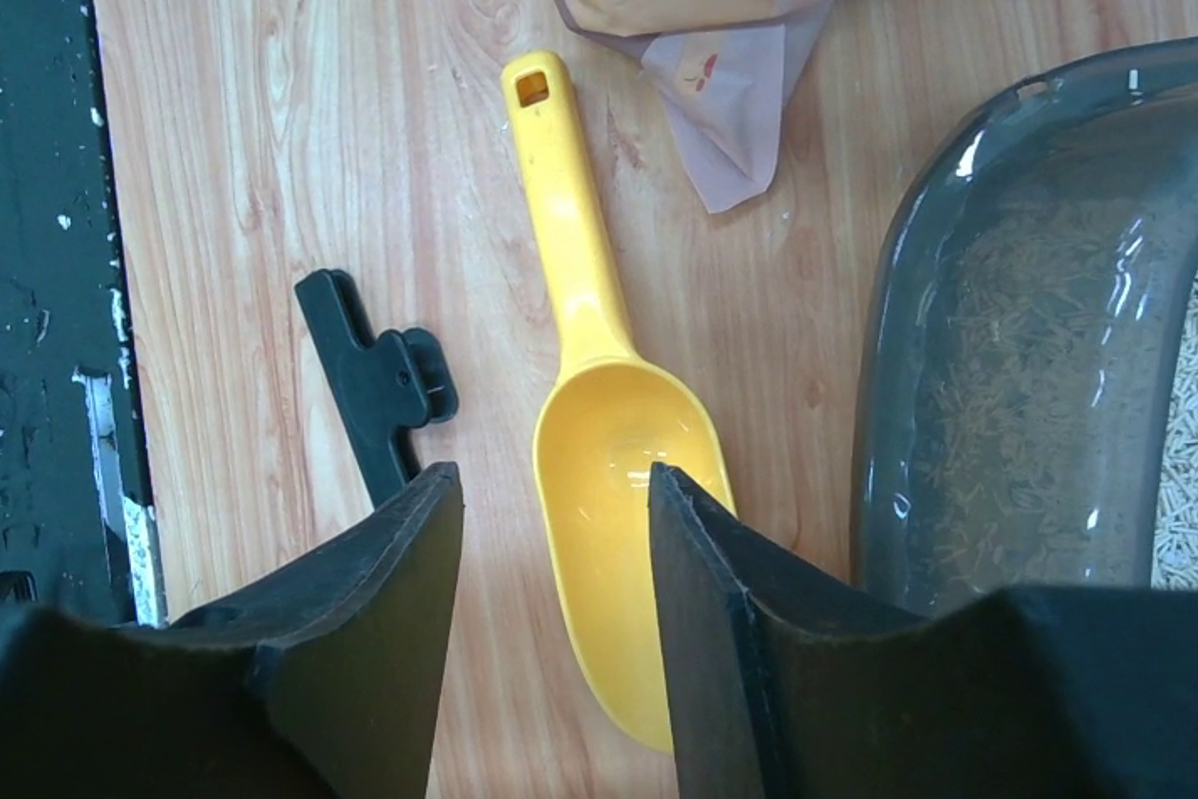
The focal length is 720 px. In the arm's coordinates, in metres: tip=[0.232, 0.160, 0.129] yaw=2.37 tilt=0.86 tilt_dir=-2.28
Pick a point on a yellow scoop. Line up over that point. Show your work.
Yellow scoop: pixel (621, 420)
Where the gripper would land: (559, 448)
Error right in the picture ≈ 0.020 m
Error up in the picture ≈ 0.008 m
Picture right, in the arm's axes = (cos(yaw), sin(yaw)) = (cos(2.37), sin(2.37)) = (-0.717, 0.697)
Picture up, in the arm's axes = (-sin(yaw), cos(yaw)) = (-0.697, -0.717)
Move = error right × picture right + error up × picture up = 0.020 × (-0.717, 0.697) + 0.008 × (-0.697, -0.717) = (-0.020, 0.008) m
Target = tip + move = (0.232, 0.160) + (-0.020, 0.008) = (0.212, 0.168) m
Length of the move = √((-0.020)² + 0.008²) = 0.022 m
Lined up to begin with (within 0.02 m)? 0.022 ≥ 0.02, so no
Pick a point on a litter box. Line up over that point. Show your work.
Litter box: pixel (1076, 192)
Where the gripper would land: (559, 448)
Error right in the picture ≈ 0.115 m
Error up in the picture ≈ 0.060 m
Picture right, in the arm's axes = (cos(yaw), sin(yaw)) = (cos(2.37), sin(2.37)) = (-0.717, 0.697)
Picture up, in the arm's axes = (-sin(yaw), cos(yaw)) = (-0.697, -0.717)
Move = error right × picture right + error up × picture up = 0.115 × (-0.717, 0.697) + 0.060 × (-0.697, -0.717) = (-0.124, 0.037) m
Target = tip + move = (0.232, 0.160) + (-0.124, 0.037) = (0.108, 0.197) m
Length of the move = √((-0.124)² + 0.037²) = 0.129 m
Lined up to begin with (within 0.02 m)? 0.129 ≥ 0.02, so no
